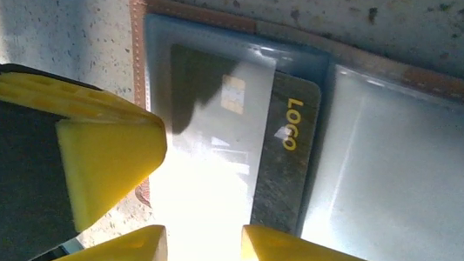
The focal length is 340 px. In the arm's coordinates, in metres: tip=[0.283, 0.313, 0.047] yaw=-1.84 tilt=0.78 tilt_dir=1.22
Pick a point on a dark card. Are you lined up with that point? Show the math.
Dark card: at (285, 164)
Where the gripper would land if it went straight down: (270, 192)
Error right in the picture: about 0.004 m
Error up in the picture: about 0.012 m
Picture right, in the arm's axes = (cos(yaw), sin(yaw)) = (cos(-1.84), sin(-1.84)) = (-0.266, -0.964)
Picture up, in the arm's axes = (-sin(yaw), cos(yaw)) = (0.964, -0.266)
Move = error right * picture right + error up * picture up = 0.004 * (-0.266, -0.964) + 0.012 * (0.964, -0.266) = (0.011, -0.007) m
Goal = tip + move = (0.283, 0.313) + (0.011, -0.007) = (0.294, 0.306) m
Distance to move = sqrt(0.011^2 + (-0.007)^2) = 0.013 m
Lined up (within 0.02 m)? 0.013 < 0.02, so yes
